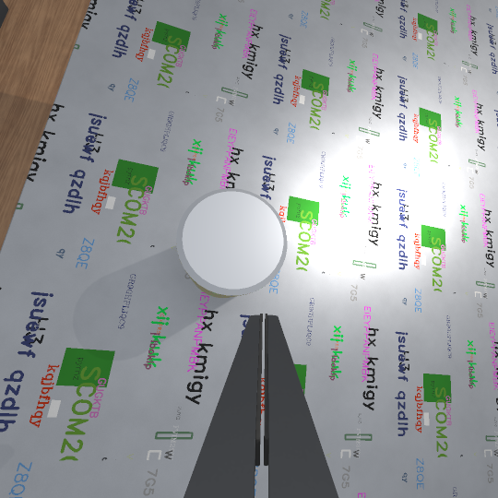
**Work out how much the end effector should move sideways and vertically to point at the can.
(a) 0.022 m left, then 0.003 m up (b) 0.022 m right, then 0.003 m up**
a

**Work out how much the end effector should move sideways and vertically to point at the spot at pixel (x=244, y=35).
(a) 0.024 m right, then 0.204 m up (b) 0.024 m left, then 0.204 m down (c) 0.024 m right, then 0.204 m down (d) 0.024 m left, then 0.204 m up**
d

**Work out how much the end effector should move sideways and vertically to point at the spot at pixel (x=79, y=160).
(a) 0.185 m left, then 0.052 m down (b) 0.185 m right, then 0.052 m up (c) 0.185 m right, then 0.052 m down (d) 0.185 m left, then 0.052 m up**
d

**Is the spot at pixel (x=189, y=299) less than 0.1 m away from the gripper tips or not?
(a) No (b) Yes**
a

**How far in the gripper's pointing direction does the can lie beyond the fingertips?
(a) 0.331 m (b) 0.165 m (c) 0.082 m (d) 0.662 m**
c

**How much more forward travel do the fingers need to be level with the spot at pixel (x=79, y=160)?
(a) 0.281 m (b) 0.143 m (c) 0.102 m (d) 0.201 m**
d

